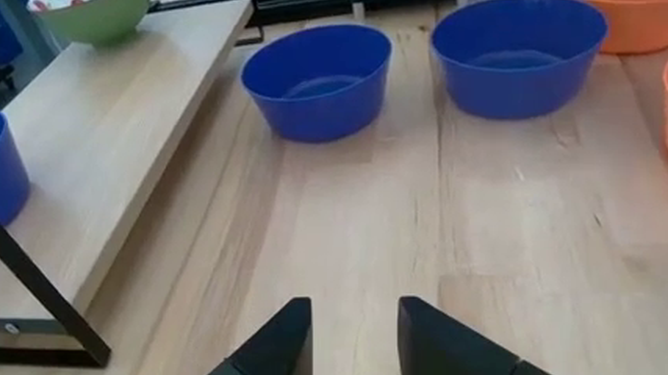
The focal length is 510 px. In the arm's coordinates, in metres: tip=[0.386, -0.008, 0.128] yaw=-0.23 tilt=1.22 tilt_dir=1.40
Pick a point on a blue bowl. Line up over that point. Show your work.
Blue bowl: at (515, 42)
Spot straight below the gripper: below the picture
Error right in the picture ≈ 0.144 m
Error up in the picture ≈ 0.349 m
Picture right, in the arm's axes = (cos(yaw), sin(yaw)) = (cos(-0.23), sin(-0.23)) = (0.974, -0.228)
Picture up, in the arm's axes = (-sin(yaw), cos(yaw)) = (0.228, 0.974)
Move = error right × picture right + error up × picture up = 0.144 × (0.974, -0.228) + 0.349 × (0.228, 0.974) = (0.220, 0.307) m
Target = tip + move = (0.386, -0.008) + (0.220, 0.307) = (0.606, 0.299) m
Distance to move = √(0.220² + 0.307²) = 0.378 m
Already lined up (within 0.02 m)? 0.378 ≥ 0.02, so no
